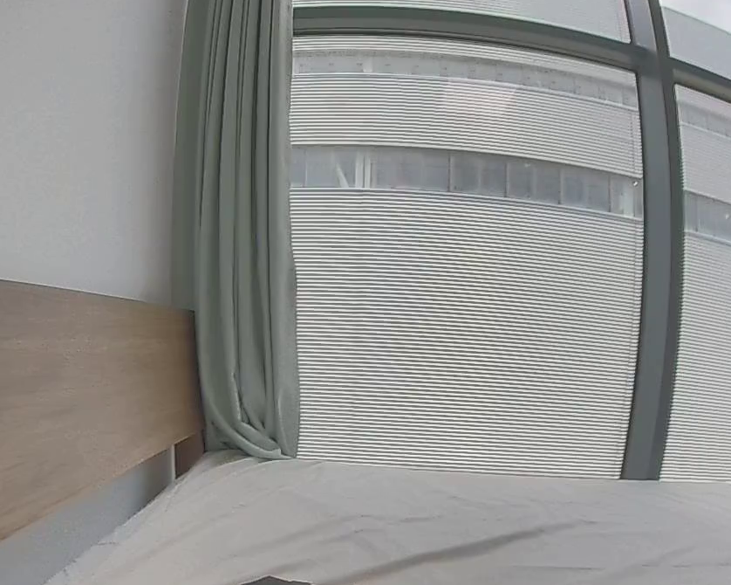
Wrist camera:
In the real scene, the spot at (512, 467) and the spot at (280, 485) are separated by 0.87 metres, point to point.
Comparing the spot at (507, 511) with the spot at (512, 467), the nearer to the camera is the spot at (507, 511).
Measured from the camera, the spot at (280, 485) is 1.10 metres away.
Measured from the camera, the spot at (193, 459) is 1.34 metres away.
